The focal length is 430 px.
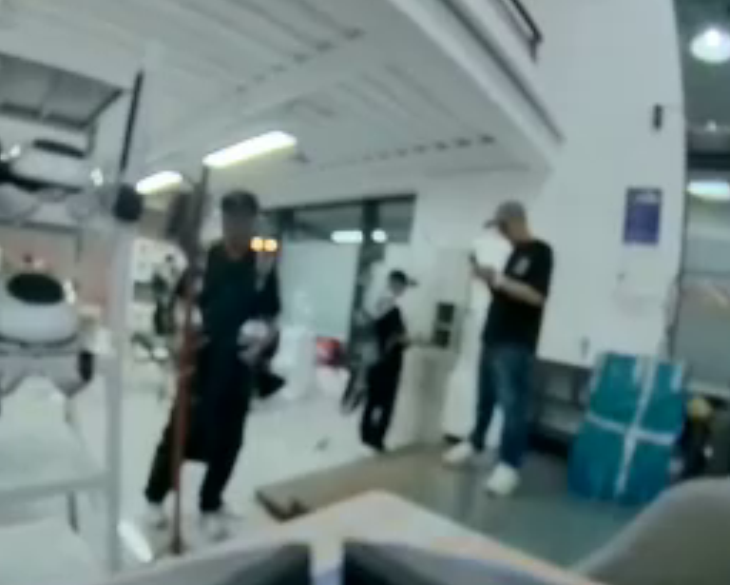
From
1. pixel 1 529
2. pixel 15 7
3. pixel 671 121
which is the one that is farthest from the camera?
pixel 671 121

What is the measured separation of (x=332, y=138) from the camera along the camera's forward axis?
414.7cm

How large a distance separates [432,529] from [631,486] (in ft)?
8.205

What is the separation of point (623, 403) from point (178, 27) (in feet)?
11.503

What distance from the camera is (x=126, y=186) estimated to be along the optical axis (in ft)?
3.506

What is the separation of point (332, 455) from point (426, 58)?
274.8cm

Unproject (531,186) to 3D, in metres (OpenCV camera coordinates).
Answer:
(1.470, -0.939, 3.688)

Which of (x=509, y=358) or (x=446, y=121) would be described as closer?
(x=509, y=358)

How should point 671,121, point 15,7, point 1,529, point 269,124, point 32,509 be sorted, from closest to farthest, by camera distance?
point 1,529 < point 32,509 < point 15,7 < point 671,121 < point 269,124

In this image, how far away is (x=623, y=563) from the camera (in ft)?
1.685

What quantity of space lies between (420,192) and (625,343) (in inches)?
93.49

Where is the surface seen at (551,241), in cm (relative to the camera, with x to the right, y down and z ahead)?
(158.0, -44.8, 353.9)

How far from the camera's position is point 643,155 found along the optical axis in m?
3.147

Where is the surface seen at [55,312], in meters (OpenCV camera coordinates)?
(-0.862, 0.042, 1.024)

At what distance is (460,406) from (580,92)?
9.517ft

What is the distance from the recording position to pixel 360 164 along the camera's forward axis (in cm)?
477.2

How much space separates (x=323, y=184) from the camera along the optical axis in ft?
16.798

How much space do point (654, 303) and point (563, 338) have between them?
2.492 ft

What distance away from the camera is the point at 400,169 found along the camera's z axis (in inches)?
175.67

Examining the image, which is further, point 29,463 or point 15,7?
point 15,7

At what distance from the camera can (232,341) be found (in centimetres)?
178.8

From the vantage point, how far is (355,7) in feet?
6.117
